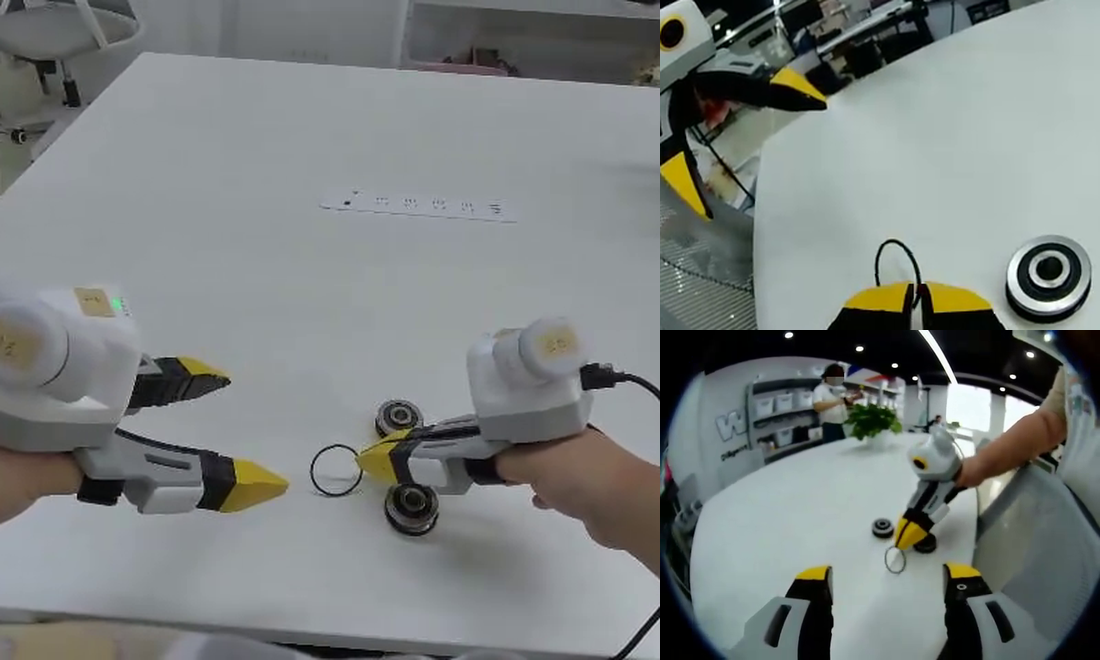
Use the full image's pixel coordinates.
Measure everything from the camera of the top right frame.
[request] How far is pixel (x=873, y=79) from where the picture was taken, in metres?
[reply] Around 0.517 metres.
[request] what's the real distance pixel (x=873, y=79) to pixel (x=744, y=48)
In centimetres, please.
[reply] Around 472.4 centimetres.
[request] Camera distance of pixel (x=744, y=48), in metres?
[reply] Around 4.032 metres.
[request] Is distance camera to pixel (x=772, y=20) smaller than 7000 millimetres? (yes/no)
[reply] Yes.
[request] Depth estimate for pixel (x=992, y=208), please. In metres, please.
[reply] Around 0.162 metres.
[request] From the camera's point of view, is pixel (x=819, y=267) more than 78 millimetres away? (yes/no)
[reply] Yes.
